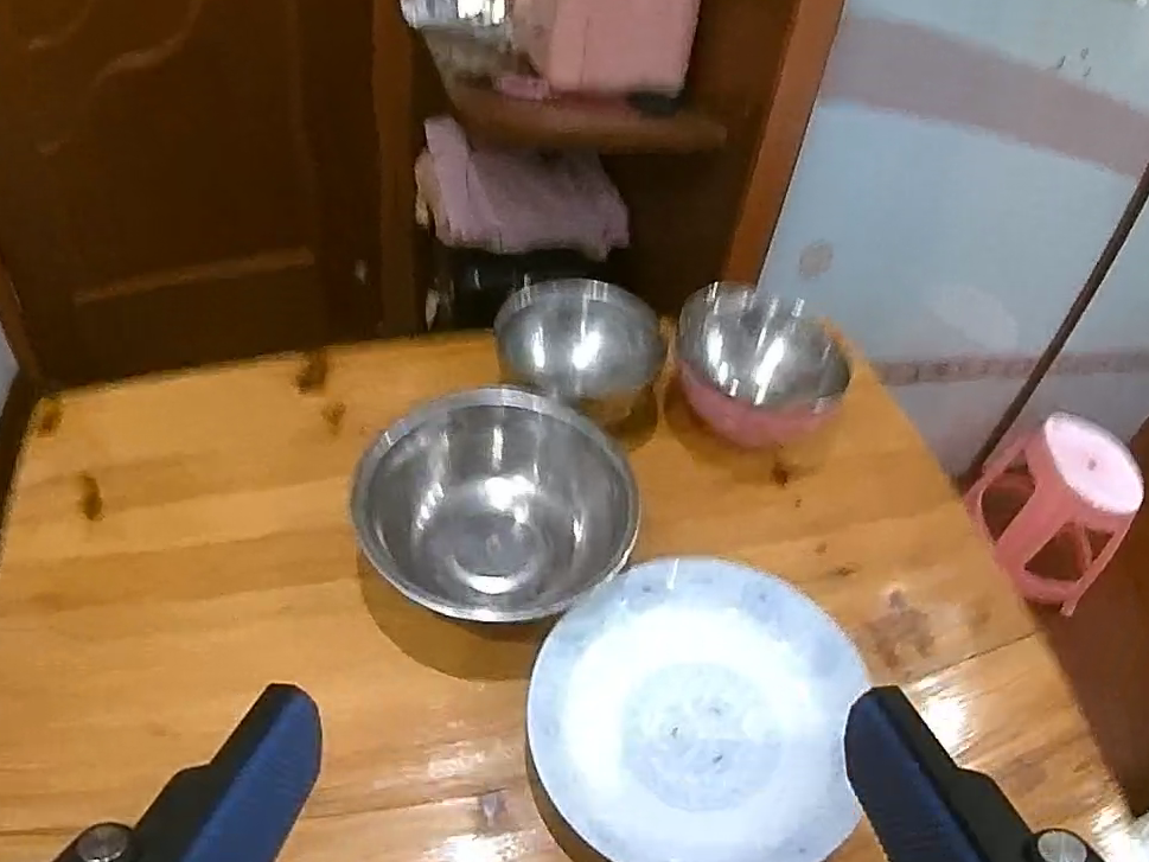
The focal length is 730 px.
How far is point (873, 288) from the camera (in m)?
0.942
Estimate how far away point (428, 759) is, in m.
0.337
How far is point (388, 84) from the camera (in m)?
1.106
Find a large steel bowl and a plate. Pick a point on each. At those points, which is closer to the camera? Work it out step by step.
Large steel bowl: pixel (576, 339), depth: about 48.2 cm
Plate: pixel (688, 698), depth: about 36.5 cm
Comparison: 36.5 < 48.2
Closer: plate
